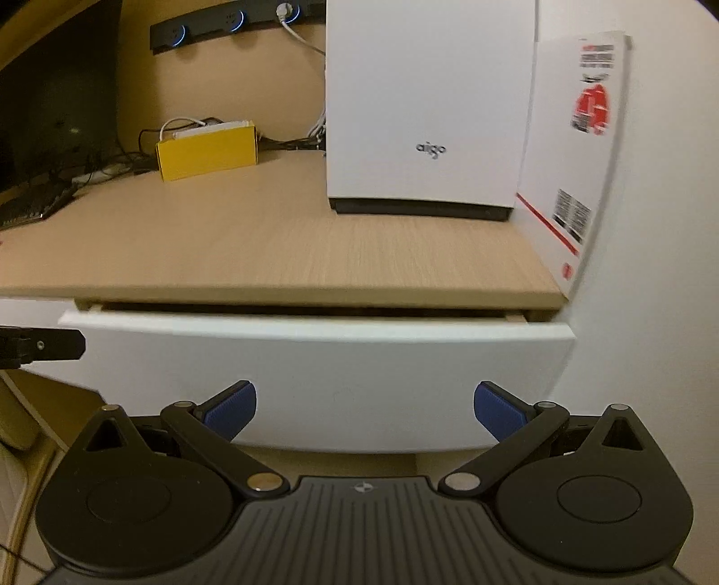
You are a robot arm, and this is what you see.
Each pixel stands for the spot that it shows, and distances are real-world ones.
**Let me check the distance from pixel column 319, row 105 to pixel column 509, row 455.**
73.6 centimeters.

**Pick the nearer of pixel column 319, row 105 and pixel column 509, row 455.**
Pixel column 509, row 455.

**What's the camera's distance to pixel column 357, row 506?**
5.2 centimeters.

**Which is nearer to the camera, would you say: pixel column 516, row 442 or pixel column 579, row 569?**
Pixel column 579, row 569.

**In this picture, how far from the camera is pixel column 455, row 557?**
4.0 centimeters.

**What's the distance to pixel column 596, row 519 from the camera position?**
4.1 centimeters.

